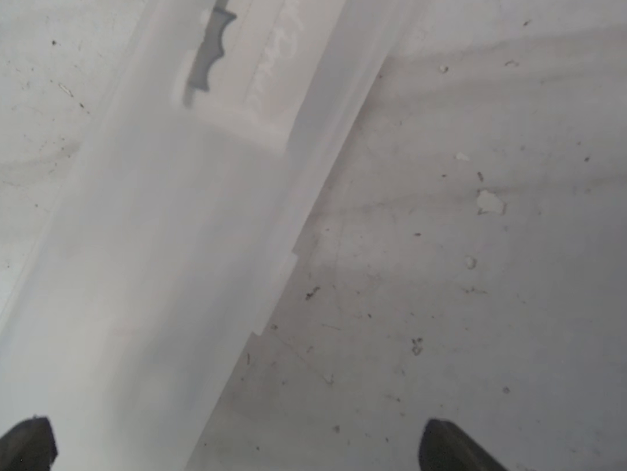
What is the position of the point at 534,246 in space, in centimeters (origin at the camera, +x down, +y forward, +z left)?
(0.3, 13.6, -6.6)

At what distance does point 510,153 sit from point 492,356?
0.059 metres

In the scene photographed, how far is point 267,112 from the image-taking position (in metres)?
0.130

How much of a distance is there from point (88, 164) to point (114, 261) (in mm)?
34

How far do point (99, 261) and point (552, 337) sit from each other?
0.148m

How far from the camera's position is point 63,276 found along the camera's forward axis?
0.125m

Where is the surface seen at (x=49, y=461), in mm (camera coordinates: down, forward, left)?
(52, 86, 64)

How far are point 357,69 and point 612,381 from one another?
0.385ft

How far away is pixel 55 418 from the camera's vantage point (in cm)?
12.4

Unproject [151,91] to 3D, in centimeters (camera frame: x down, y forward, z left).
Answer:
(-4.8, 12.8, 5.8)

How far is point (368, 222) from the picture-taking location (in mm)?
133

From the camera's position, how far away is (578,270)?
13.7cm

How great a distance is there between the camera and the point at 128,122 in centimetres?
12.7

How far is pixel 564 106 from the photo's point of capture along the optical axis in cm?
13.7

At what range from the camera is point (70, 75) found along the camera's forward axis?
12.7 centimetres

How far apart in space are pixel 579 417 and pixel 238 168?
0.126 meters

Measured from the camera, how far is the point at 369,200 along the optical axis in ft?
0.436

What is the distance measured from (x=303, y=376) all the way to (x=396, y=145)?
7.7 cm
